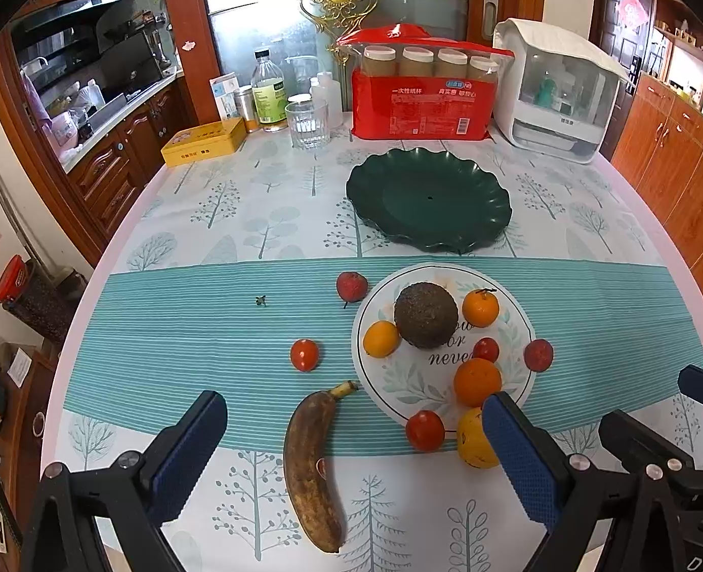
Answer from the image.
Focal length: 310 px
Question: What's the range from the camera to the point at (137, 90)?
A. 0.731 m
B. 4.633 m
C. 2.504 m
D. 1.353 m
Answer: D. 1.353 m

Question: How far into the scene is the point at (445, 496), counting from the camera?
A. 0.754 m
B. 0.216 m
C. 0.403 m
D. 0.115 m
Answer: B. 0.216 m

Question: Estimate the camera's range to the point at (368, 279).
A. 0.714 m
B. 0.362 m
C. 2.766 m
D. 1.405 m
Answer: B. 0.362 m

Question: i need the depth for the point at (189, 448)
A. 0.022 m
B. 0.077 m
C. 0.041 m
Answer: B. 0.077 m

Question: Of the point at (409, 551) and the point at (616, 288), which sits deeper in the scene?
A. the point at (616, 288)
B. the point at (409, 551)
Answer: A. the point at (616, 288)

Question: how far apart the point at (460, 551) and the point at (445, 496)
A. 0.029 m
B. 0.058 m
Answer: B. 0.058 m

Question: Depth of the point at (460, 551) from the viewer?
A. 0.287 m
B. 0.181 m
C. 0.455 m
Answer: B. 0.181 m

